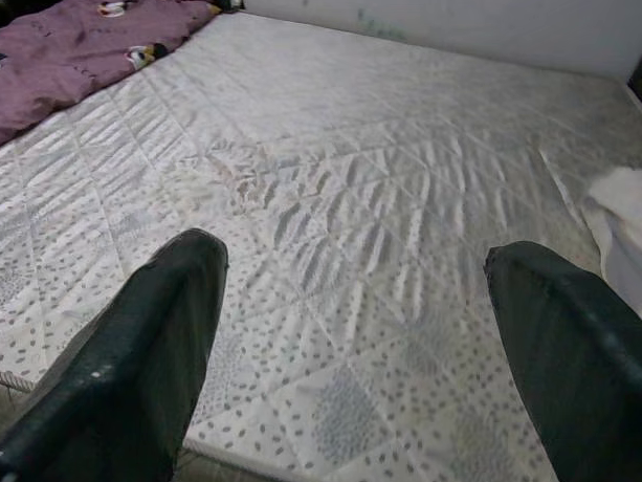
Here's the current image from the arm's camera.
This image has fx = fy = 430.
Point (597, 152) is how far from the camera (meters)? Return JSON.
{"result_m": 0.943}

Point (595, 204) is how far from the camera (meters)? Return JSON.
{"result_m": 0.672}

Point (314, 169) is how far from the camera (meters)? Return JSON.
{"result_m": 0.779}

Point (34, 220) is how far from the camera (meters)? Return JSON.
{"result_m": 0.622}

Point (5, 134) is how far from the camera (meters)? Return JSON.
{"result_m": 0.751}

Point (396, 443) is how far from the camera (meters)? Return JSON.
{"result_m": 0.435}

